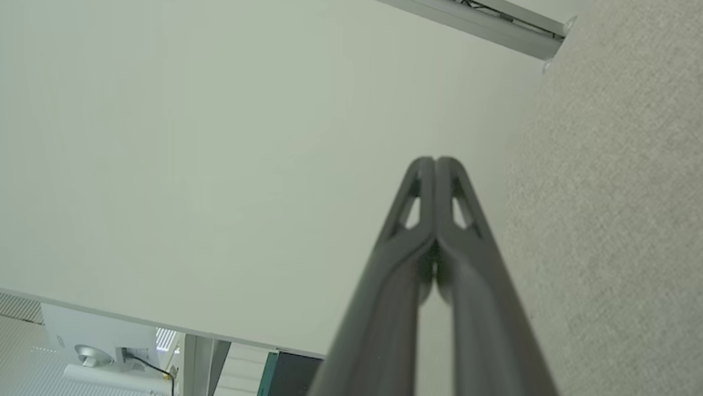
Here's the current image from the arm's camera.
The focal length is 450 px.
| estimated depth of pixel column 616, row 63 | 25 centimeters. |
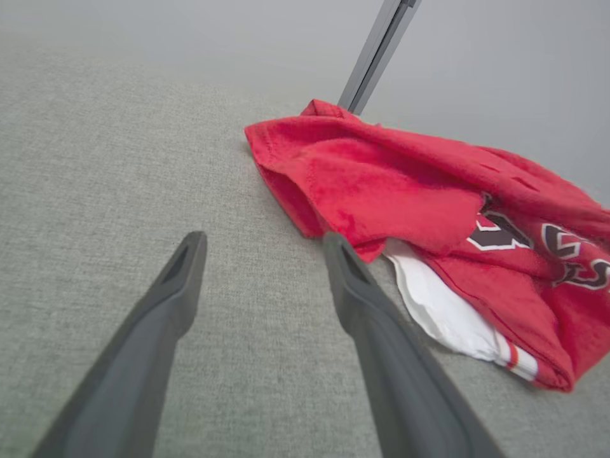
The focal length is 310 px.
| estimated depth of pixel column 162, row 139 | 21 centimeters. |
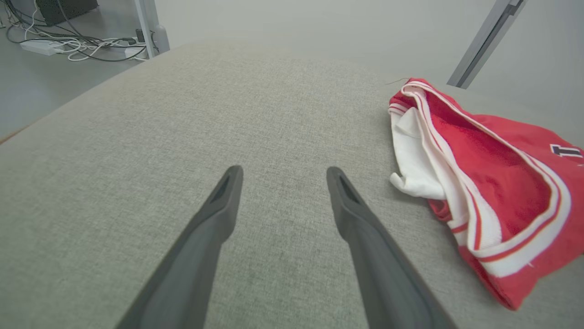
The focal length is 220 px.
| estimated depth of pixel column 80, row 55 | 121 centimeters. |
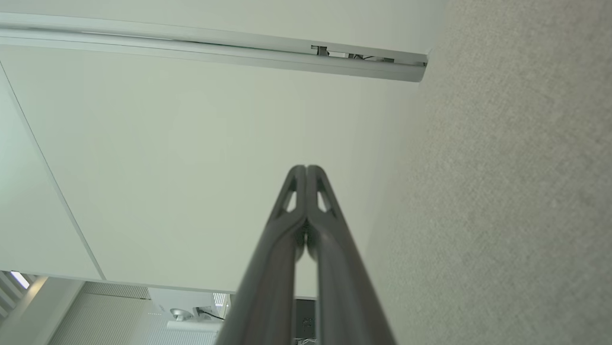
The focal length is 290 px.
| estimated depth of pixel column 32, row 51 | 70 centimeters. |
